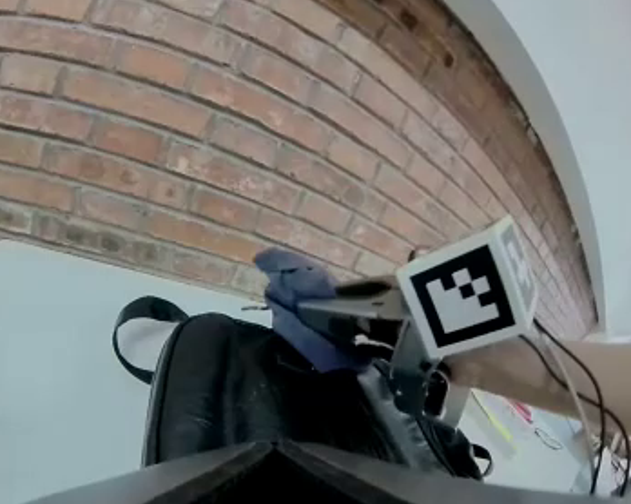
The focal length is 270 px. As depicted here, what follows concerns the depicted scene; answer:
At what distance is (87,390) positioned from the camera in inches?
7.51

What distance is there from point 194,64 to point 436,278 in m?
0.439

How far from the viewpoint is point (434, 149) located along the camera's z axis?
587 mm

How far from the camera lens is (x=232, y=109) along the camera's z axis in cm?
41.2

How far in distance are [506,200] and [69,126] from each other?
100.9cm

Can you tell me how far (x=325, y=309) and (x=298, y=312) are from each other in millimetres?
36

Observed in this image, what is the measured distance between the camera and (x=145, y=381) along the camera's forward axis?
0.237 m

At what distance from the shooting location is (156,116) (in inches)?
14.49

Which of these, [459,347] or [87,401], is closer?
[459,347]

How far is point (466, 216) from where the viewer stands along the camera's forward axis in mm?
706

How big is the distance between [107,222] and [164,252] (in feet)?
0.366

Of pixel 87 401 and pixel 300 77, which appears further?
pixel 300 77

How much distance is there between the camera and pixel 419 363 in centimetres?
17.8

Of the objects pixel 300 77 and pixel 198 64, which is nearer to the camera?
pixel 198 64

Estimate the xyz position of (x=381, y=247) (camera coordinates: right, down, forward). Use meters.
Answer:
(0.150, -0.012, 0.631)

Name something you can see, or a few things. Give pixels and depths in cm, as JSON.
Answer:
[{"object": "backpack", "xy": [232, 390], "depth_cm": 16.6}, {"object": "cloth", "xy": [303, 339], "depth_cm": 24.9}]

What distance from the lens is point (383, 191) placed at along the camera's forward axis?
577 millimetres

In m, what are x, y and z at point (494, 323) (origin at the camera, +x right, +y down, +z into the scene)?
(0.107, 0.038, 0.148)
